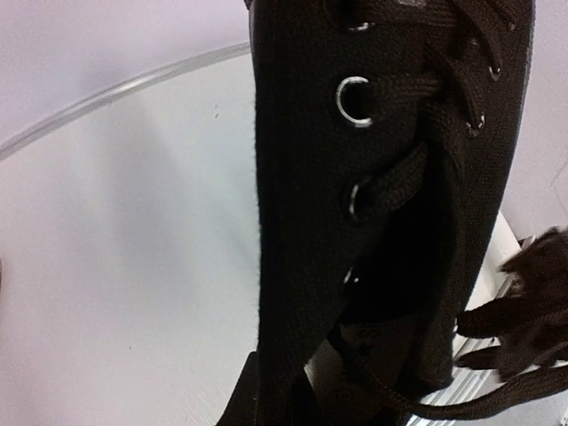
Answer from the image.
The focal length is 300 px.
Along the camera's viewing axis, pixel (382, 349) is 72 millimetres out.
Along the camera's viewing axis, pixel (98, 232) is 382 millimetres out.
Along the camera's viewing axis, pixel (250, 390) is 66 millimetres out.
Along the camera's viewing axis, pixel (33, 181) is 379 millimetres out.
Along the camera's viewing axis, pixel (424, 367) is 64 millimetres out.
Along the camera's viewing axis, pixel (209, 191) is 446 millimetres out.
